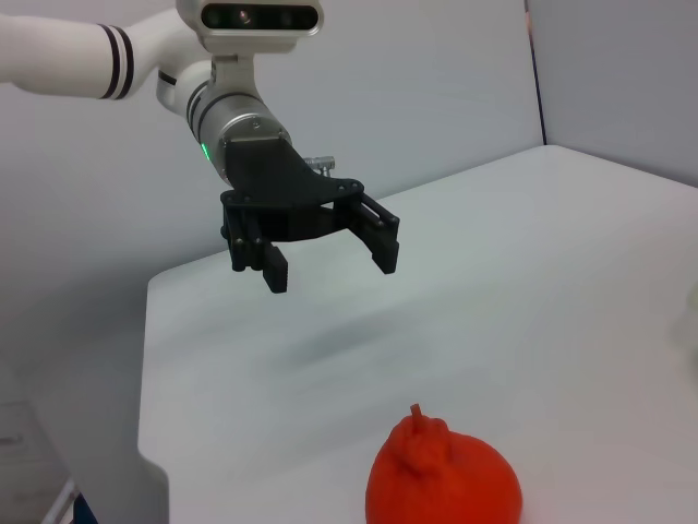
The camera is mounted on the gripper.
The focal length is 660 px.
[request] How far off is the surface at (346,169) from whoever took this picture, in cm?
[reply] Around 90.1cm.
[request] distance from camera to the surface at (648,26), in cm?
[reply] Around 69.5cm.
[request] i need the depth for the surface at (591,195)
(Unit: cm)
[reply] Around 74.7cm.
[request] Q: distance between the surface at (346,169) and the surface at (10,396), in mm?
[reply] Around 937mm.
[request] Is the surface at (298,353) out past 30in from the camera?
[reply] Nope.
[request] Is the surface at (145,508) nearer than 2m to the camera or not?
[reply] Yep.
